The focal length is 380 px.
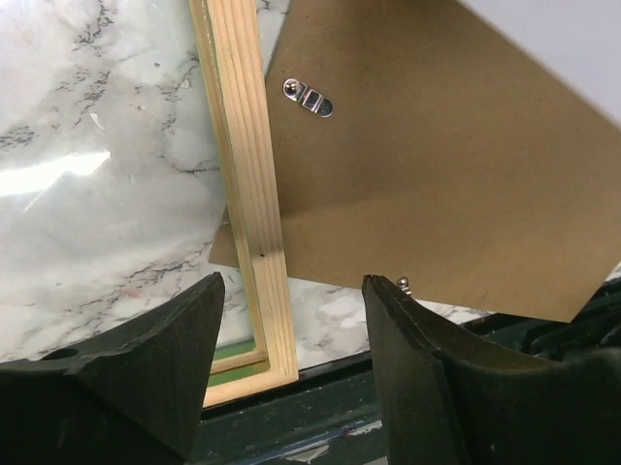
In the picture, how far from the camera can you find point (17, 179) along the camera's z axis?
144 millimetres

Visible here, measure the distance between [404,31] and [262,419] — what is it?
254 mm

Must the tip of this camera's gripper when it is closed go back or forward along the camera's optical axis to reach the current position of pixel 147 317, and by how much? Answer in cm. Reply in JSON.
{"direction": "back", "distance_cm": 5.1}

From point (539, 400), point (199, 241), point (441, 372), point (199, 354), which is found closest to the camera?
point (539, 400)

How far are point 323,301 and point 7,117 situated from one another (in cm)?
16.7

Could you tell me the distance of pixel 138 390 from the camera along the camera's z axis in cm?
7.5

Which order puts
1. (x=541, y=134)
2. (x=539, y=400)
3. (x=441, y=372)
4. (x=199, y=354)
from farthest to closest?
(x=541, y=134) > (x=199, y=354) > (x=441, y=372) > (x=539, y=400)

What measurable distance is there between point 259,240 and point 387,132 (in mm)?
78

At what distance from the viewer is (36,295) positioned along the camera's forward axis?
17.0cm

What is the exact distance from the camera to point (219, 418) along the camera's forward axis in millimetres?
256

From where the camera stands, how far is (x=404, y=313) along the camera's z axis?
0.330ft

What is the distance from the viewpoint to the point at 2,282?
0.533 feet

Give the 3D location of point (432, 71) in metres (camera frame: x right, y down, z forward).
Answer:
(0.053, -0.074, 0.168)

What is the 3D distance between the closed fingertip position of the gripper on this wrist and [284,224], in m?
0.05

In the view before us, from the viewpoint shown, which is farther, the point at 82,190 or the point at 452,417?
the point at 82,190

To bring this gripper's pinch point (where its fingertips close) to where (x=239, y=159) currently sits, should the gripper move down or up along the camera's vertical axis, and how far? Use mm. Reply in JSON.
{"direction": "up", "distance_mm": 48}

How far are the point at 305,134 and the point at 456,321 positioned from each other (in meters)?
0.19

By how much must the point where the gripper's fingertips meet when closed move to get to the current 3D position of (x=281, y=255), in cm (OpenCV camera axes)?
(-0.8, -1.1, 2.1)

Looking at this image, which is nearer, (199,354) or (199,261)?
(199,354)

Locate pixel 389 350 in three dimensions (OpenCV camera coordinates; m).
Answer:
(0.022, 0.033, 0.109)

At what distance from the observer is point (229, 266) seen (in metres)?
0.19

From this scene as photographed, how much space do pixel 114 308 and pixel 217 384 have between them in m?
0.07

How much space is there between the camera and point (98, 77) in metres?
0.13

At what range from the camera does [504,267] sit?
25.1 centimetres

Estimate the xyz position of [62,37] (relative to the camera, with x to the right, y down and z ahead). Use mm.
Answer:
(-84, -67, 126)

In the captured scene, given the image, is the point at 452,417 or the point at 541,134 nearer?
the point at 452,417

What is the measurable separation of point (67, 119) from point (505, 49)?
18.7cm
